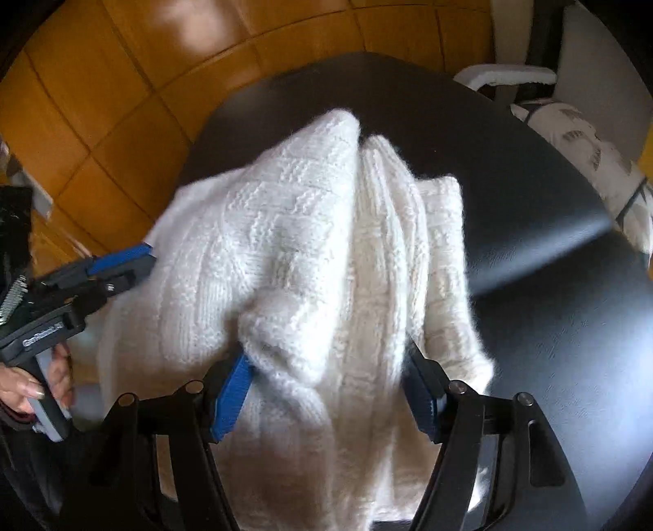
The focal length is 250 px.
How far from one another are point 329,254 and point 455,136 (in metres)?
0.250

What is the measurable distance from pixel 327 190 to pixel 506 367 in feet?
0.492

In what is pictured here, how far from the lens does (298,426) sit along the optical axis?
9.0 cm

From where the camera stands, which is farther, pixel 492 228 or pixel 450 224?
pixel 492 228

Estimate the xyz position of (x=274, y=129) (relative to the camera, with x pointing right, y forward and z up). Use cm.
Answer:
(-7.7, 36.3, 23.6)

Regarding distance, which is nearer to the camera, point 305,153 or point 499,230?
point 305,153

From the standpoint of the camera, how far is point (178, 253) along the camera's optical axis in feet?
0.424

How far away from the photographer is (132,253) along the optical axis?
5.48 inches

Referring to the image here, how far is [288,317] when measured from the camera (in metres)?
0.096

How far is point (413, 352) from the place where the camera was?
9.0 cm

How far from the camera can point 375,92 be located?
13.36 inches

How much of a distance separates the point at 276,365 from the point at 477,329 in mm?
127

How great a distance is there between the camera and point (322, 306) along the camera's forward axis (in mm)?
100

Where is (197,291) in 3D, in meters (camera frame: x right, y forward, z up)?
(-0.062, 0.115, -0.010)

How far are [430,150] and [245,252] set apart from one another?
22.7cm

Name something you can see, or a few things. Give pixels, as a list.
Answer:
- black table [551, 286]
- white cable-knit sweater [310, 253]

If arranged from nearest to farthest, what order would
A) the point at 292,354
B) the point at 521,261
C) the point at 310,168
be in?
the point at 292,354 < the point at 310,168 < the point at 521,261

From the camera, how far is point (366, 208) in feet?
0.402
